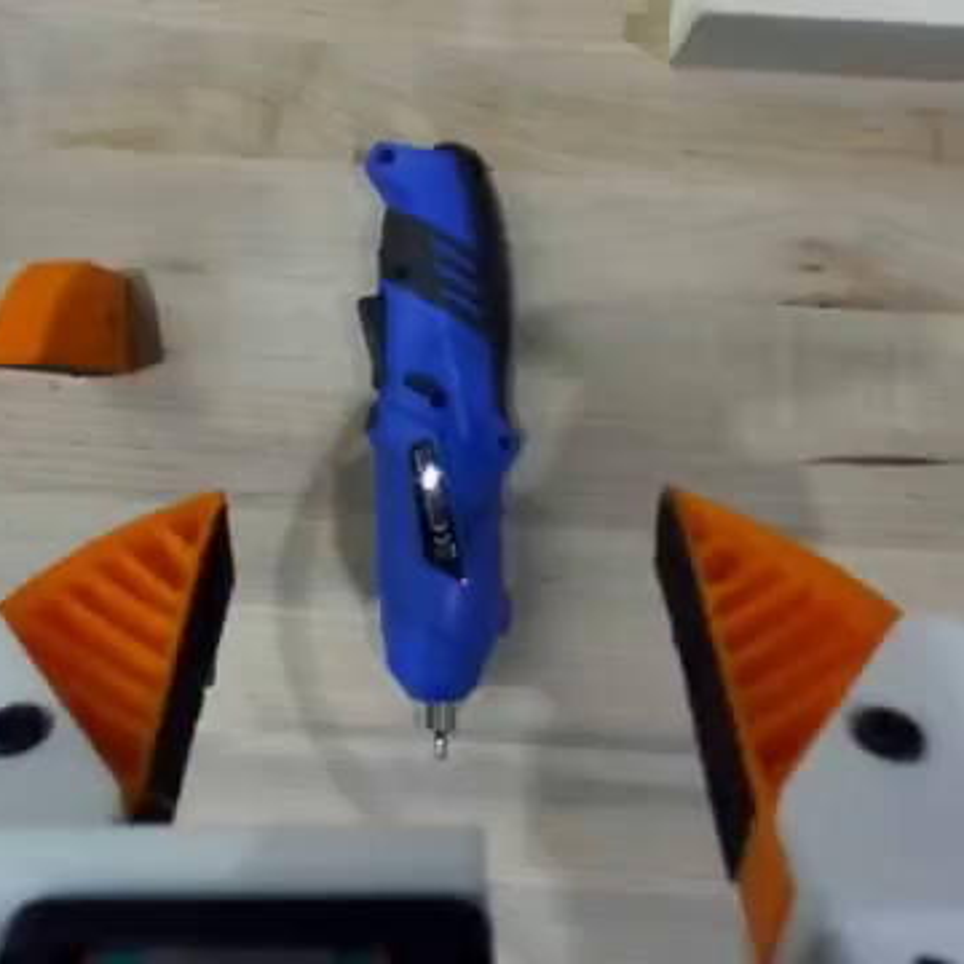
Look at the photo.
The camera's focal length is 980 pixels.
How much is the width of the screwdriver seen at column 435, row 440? My estimate is 5cm.
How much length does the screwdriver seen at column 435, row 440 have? My estimate is 20cm.
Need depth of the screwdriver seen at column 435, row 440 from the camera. It's roughly 34cm from the lens.
